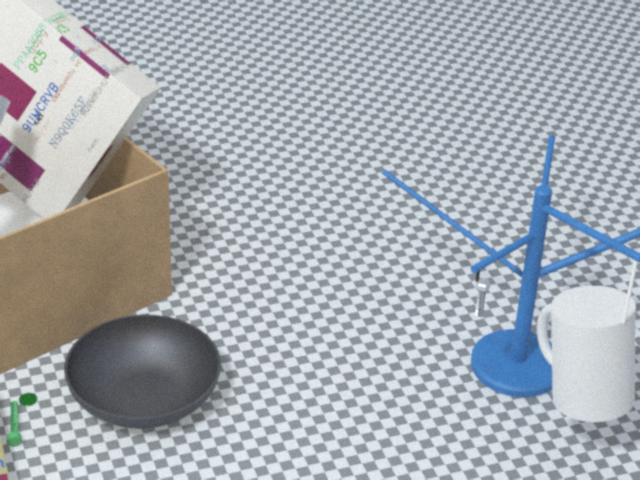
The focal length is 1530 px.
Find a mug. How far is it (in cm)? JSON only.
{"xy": [590, 352], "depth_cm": 143.1}
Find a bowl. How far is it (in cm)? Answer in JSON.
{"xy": [142, 370], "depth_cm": 161.4}
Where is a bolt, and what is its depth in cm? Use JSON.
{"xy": [482, 288], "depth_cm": 149.5}
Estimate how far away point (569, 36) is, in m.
2.23
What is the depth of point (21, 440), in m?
1.52
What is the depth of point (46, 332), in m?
1.62
